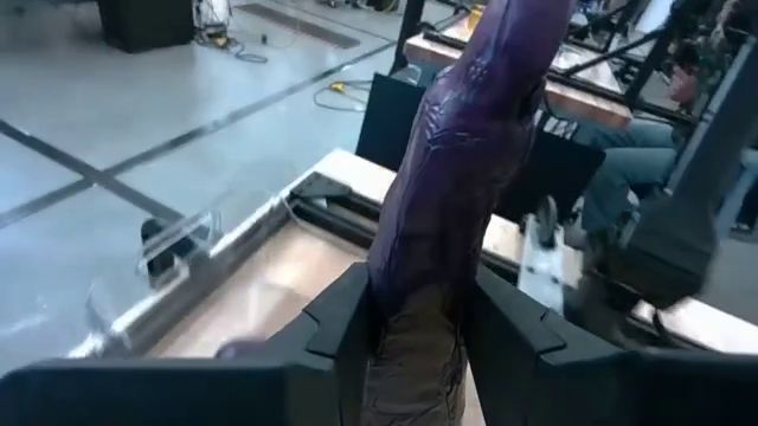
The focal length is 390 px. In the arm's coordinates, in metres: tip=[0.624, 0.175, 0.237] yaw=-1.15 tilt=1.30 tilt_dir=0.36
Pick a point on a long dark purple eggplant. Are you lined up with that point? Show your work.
Long dark purple eggplant: pixel (456, 178)
Going straight down, the gripper lands at: (417, 283)
Error right in the picture ~ -0.002 m
Error up in the picture ~ -0.010 m (as if seen from straight overhead; perspective puts the point's pixel above the landing spot)
Picture right, in the arm's axes = (cos(yaw), sin(yaw)) = (cos(-1.15), sin(-1.15)) = (0.408, -0.913)
Picture up, in the arm's axes = (-sin(yaw), cos(yaw)) = (0.913, 0.408)
Move = error right * picture right + error up * picture up = -0.002 * (0.408, -0.913) + (-0.010) * (0.913, 0.408) = (-0.010, -0.002) m
Goal = tip + move = (0.624, 0.175) + (-0.010, -0.002) = (0.614, 0.173) m
Distance to move = sqrt((-0.010)**2 + (-0.002)**2) = 0.010 m
Lined up (within 0.02 m)? 0.010 < 0.02, so yes
